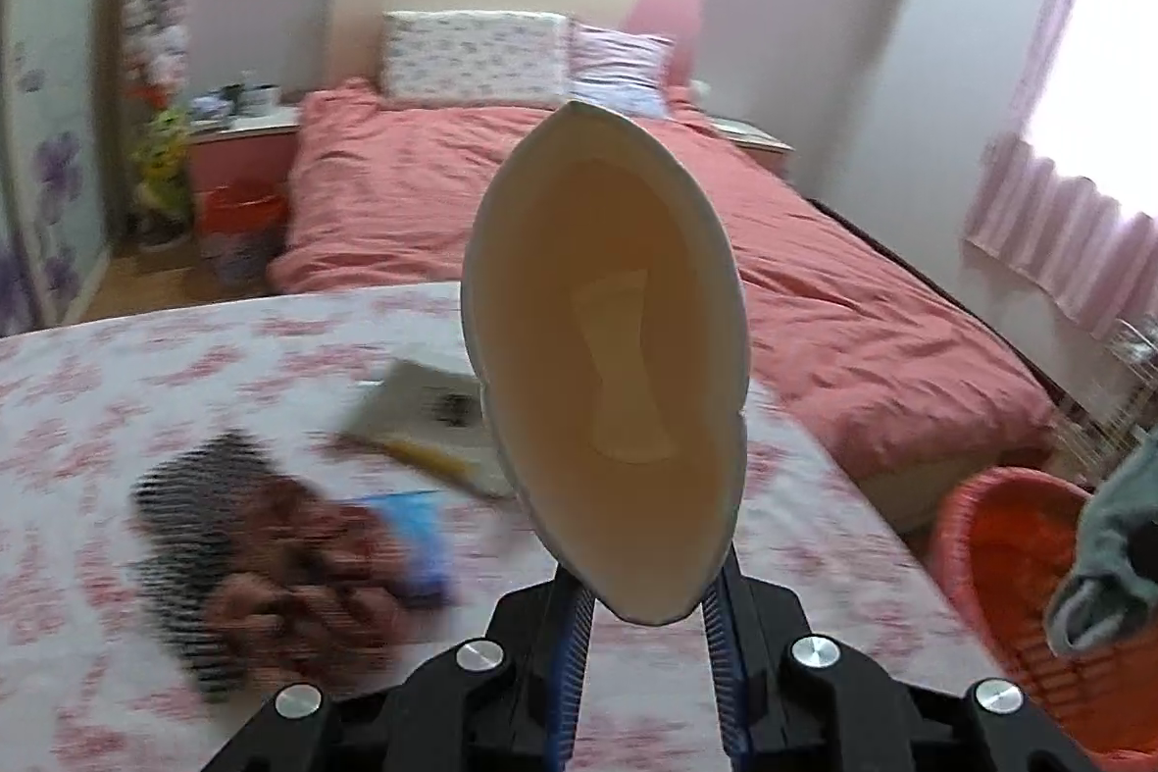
Q: What's the range from the camera to the sock?
[A] 8.6 centimetres
[B] 6.0 centimetres
[C] 17.3 centimetres
[D] 12.2 centimetres
A: [C]
Q: Depth to the squashed paper cup, please.
[A] 15.6 centimetres
[B] 9.7 centimetres
A: [B]
Q: Give your best guess for how wide the squashed paper cup is.
[A] 2.2 centimetres
[B] 4.3 centimetres
A: [B]
Q: Let me check the distance from the squashed paper cup near (607, 370) to the sock near (1120, 537).
[A] 58.7 centimetres
[B] 35.0 centimetres
[C] 20.8 centimetres
[D] 12.4 centimetres
A: [C]
